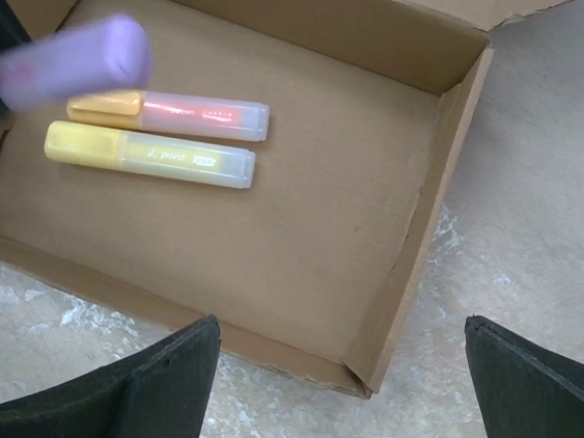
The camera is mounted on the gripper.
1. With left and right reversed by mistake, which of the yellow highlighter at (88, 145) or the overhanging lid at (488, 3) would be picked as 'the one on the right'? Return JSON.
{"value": "the yellow highlighter"}
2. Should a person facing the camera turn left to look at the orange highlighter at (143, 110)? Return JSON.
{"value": "no"}
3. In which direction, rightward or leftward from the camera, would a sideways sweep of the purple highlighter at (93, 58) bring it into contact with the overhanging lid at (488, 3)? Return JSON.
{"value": "rightward"}
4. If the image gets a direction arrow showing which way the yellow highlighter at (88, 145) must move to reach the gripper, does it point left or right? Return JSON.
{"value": "right"}
